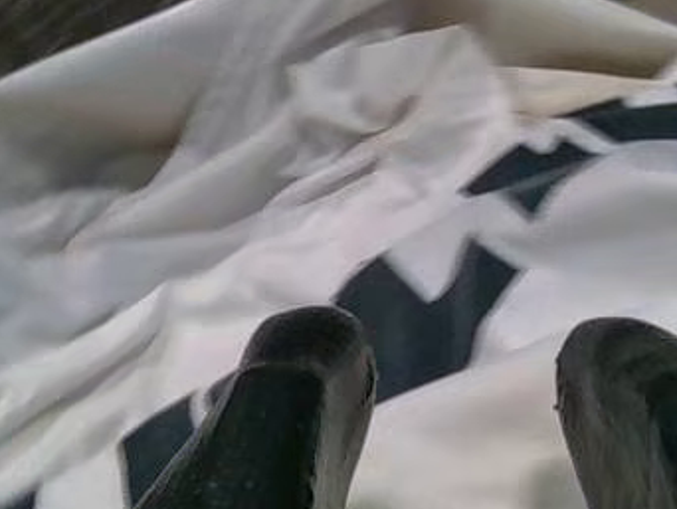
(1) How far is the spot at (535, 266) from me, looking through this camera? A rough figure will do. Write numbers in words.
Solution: one hundred seventy-five millimetres
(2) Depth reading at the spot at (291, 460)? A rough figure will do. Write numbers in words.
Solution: sixty-eight millimetres
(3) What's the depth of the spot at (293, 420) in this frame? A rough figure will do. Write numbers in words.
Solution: seventy-two millimetres
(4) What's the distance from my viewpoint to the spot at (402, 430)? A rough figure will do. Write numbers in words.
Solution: one hundred sixty-eight millimetres
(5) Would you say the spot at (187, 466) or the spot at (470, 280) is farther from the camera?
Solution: the spot at (470, 280)
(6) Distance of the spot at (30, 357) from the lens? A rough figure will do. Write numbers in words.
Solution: three hundred sixteen millimetres
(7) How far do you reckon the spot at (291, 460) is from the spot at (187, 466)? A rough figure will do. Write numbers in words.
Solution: nine millimetres
